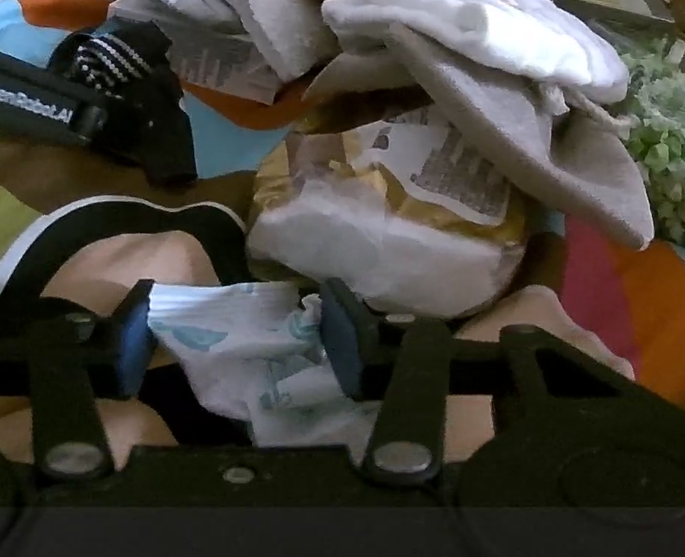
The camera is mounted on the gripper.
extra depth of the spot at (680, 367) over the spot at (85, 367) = 146 mm.
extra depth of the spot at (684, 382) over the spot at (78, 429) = 157 mm.
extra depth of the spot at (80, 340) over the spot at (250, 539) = 37 mm.
